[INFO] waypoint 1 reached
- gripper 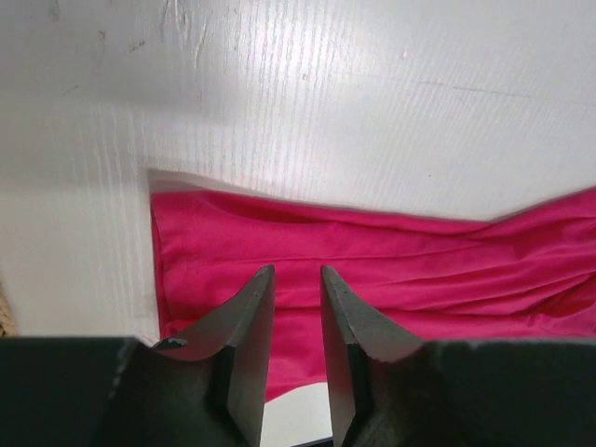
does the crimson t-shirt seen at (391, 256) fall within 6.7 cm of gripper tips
No.
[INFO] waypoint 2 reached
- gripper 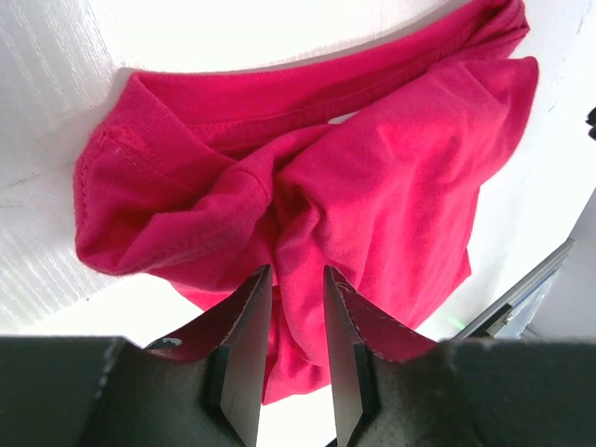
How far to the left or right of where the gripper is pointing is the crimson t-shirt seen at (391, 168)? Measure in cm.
right 3.8
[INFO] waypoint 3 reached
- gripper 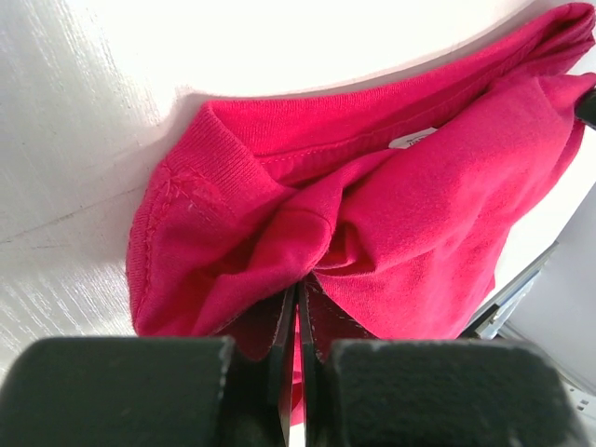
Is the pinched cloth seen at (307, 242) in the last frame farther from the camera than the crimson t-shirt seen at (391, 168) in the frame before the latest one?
No.
